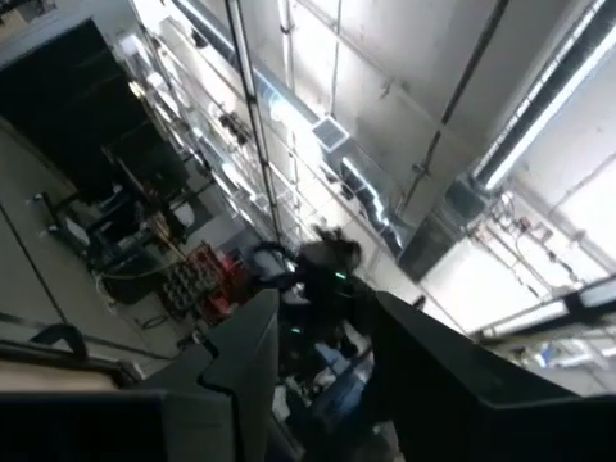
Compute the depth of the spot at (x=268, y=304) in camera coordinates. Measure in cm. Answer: 9.5 centimeters
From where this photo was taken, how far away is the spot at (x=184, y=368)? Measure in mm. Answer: 64 millimeters
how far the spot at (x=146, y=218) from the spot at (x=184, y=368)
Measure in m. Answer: 4.681 meters
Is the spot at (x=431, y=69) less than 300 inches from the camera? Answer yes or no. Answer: Yes
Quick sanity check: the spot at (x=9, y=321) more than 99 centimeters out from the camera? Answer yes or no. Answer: Yes
